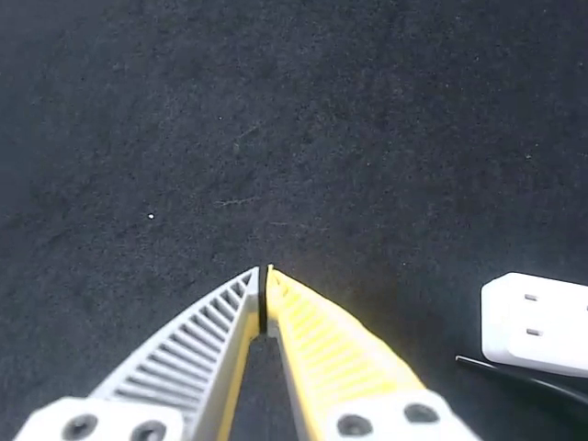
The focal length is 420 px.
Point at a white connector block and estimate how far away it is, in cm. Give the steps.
Location: (534, 316)
Endpoints: (528, 367), (544, 278)
Apparent span = sqrt((544 - 528)^2 + (367 - 278)^2) = 90 px
Real span: about 3.1 cm
Distance = focal length * real span / apparent span = 420 * 3.1 / 90 = 14.5 cm
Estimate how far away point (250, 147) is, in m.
0.20
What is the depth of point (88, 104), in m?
0.22
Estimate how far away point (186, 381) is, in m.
0.09
